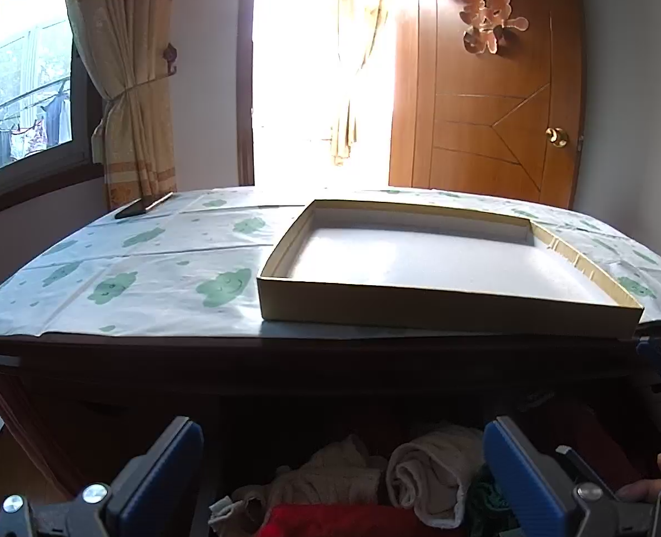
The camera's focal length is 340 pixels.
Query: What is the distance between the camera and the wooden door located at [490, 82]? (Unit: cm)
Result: 100 centimeters.
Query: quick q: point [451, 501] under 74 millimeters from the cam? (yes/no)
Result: No.
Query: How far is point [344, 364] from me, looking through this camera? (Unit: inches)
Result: 8 inches.
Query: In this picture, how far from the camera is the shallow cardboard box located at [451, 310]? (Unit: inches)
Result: 8 inches.
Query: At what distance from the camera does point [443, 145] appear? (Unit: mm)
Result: 1289 millimeters.
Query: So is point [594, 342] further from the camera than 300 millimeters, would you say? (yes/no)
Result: No.
